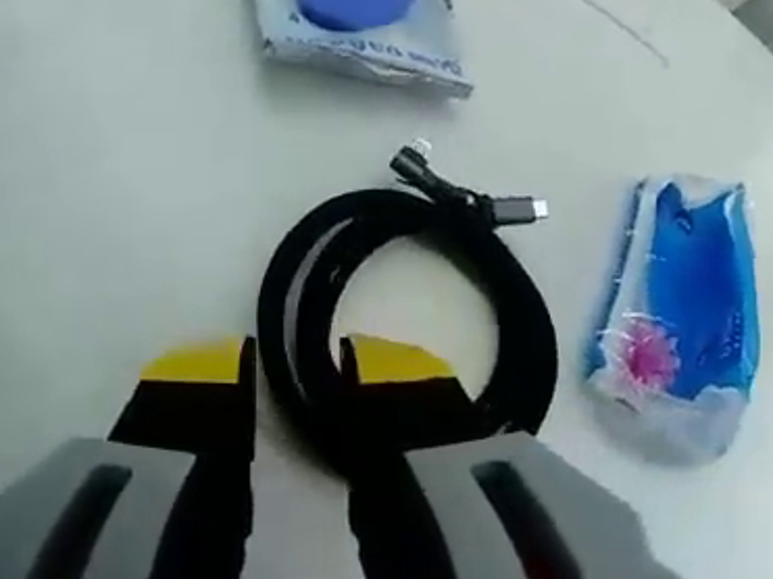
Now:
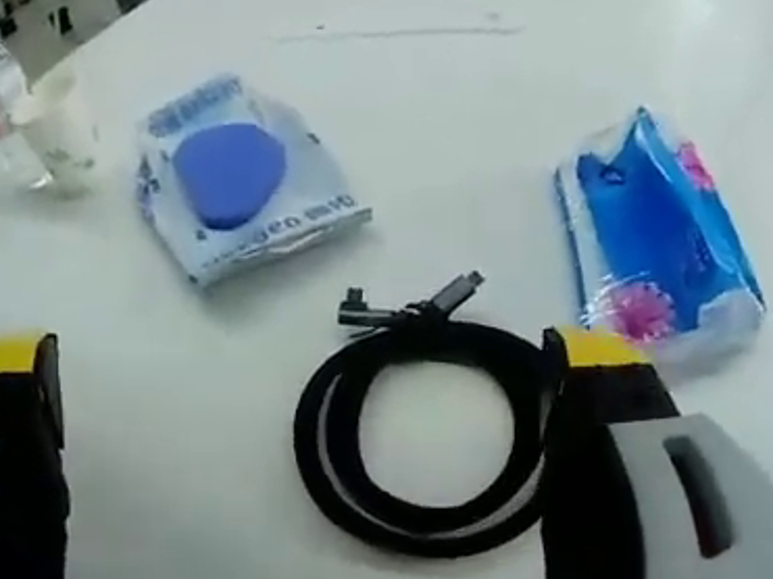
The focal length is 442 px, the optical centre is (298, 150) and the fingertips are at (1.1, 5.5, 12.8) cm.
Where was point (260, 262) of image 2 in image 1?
[341, 68]
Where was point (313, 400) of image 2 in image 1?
[318, 225]
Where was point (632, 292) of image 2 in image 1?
[653, 333]
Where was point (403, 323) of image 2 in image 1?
[452, 203]
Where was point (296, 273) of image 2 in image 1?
[369, 102]
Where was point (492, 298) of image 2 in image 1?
[535, 244]
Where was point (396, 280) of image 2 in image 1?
[462, 168]
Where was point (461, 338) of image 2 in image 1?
[494, 256]
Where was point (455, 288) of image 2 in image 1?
[516, 205]
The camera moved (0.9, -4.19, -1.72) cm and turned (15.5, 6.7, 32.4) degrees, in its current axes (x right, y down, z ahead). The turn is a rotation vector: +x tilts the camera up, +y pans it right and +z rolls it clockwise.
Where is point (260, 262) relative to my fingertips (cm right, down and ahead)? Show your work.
Match in image 1: (341, 68)
Lens distortion: small
With the camera's turn undone = (341, 68) rotated by (-15.5, -6.7, -32.4) degrees = (274, 187)
Disparity in y = 187 - 262 = -75 px
Pixels from centre = 187 - 150 = 37 px
Depth = (focal length × move down - pixels from centre × move ahead) / disparity = (442 × (-4.19) - 37 × (-1.72)) / (-75) = (-1851.98 - (-63.64)) / (-75) = -1788.34 / (-75) = 23.8 cm
Right of the camera ≈ -2.1 cm
Down from the camera ≈ 6.2 cm
Offset = (right, down, depth) - fingertips = (-2.1, 6.2, 23.8) - (1.1, 5.5, 12.8) = (-3.2, 0.7, 11.0) cm
Between the fingers? no
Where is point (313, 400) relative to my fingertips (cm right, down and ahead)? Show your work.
Match in image 1: (318, 225)
Lens distortion: too large to triangulate
Depth by eye ≈ 15.7 cm
Right of the camera ≈ 0.6 cm
Down from the camera ≈ 10.1 cm
Offset = (right, down, depth) - fingertips = (0.6, 10.1, 15.7) - (1.1, 5.5, 12.8) = (-0.5, 4.6, 2.9) cm
Between the fingers? no
